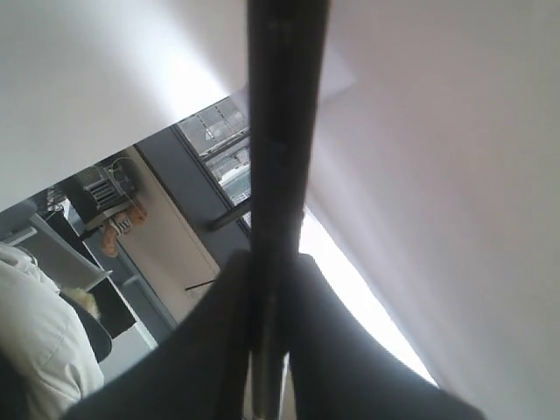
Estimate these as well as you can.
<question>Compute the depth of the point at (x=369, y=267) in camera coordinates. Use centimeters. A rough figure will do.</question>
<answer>67 centimeters.</answer>
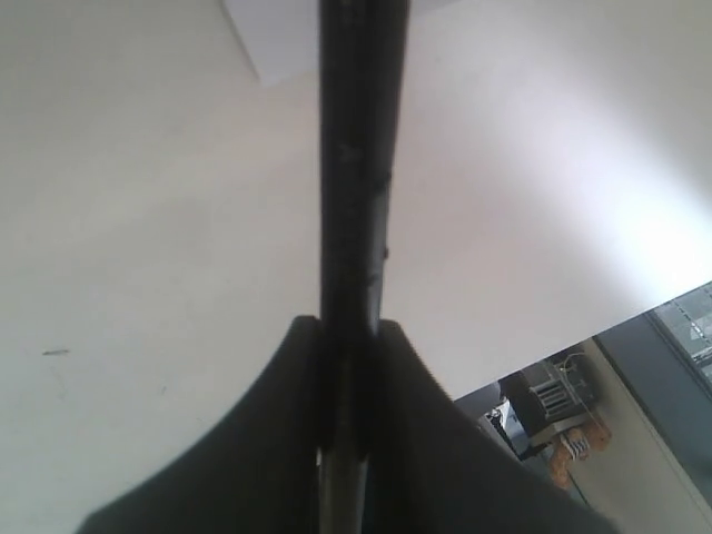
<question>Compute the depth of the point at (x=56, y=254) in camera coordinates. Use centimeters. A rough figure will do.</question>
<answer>15 centimeters.</answer>
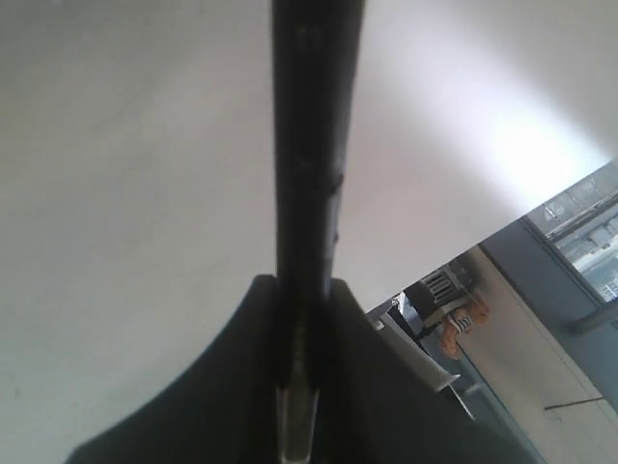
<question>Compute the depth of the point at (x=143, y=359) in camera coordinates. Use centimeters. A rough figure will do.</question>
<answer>21 centimeters.</answer>
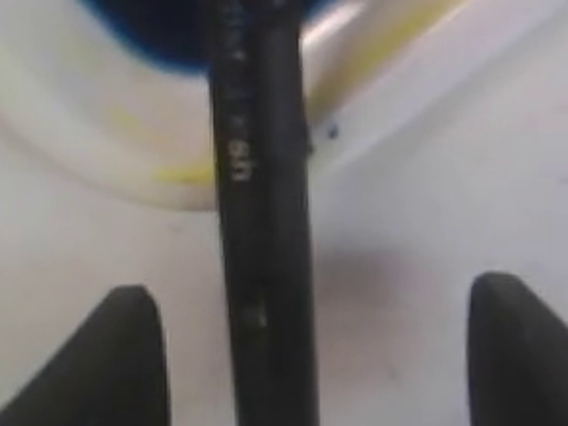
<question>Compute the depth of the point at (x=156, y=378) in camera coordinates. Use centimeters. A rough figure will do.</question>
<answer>13 centimeters.</answer>
